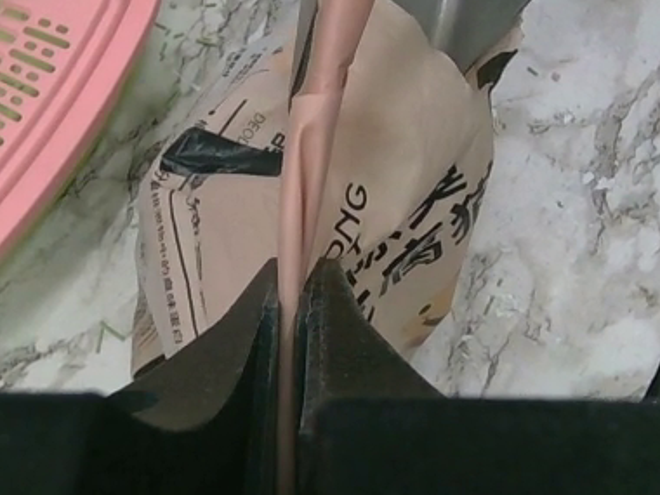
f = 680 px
The z-distance from the camera to the spot at pixel <422, 184> is 17.8 centimeters.
The z-distance from the camera to the spot at pixel <367, 120> is 16.4 centimeters.
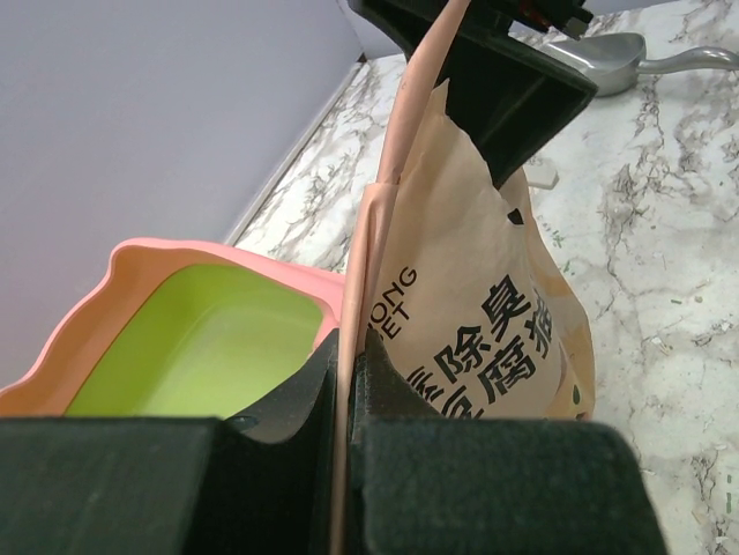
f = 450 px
The z-distance from the camera to the spot at pixel <147, 538> is 2.8 centimeters.
The z-distance from the camera to the spot at pixel <378, 78> is 79.8 centimeters.
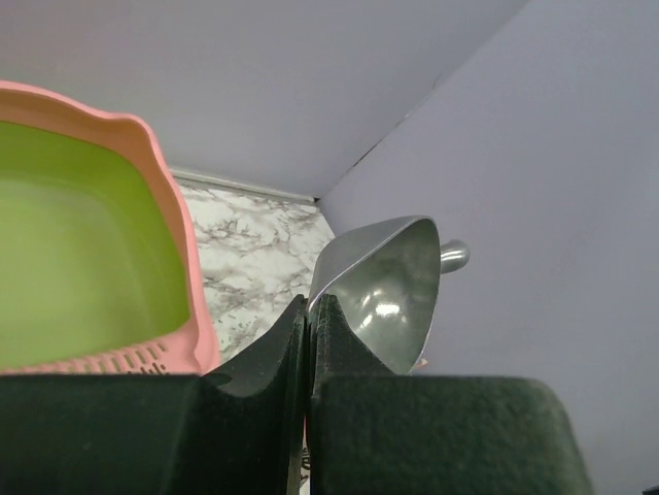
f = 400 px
The z-distance from the camera to the spot at pixel <429, 249> is 22.3 centimeters.
The z-distance from the camera to the spot at pixel <465, 24> is 77.8 centimeters.
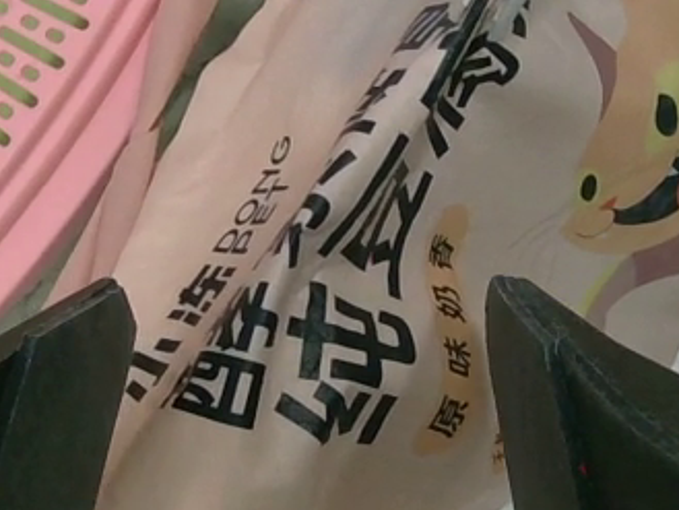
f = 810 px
The z-distance from the camera to the spot at pixel <116, 403> is 13.9 centimeters.
The z-distance from the camera to the spot at pixel <143, 380> is 16.2 centimeters.
